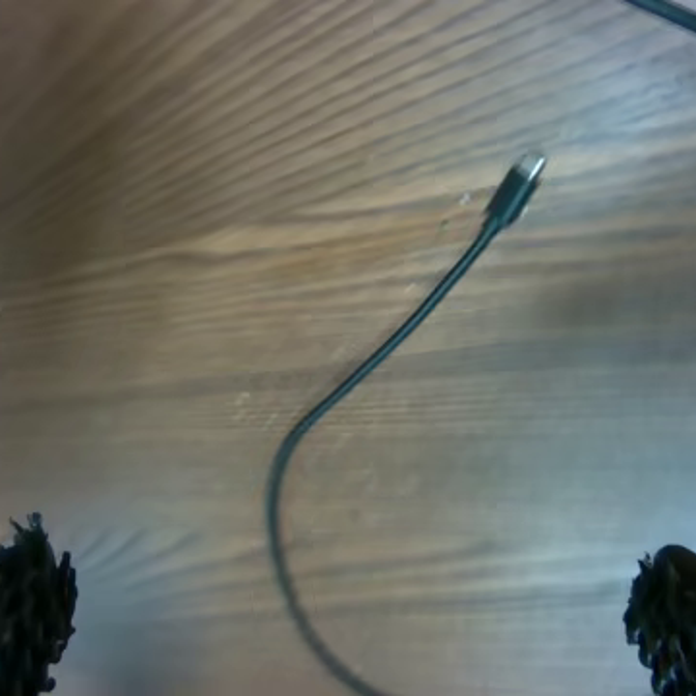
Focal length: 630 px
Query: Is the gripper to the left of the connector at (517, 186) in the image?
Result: yes
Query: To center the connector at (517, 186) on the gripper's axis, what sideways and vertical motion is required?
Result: 5.6 centimetres to the right, 2.7 centimetres up
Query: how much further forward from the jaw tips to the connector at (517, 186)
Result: 17.0 centimetres
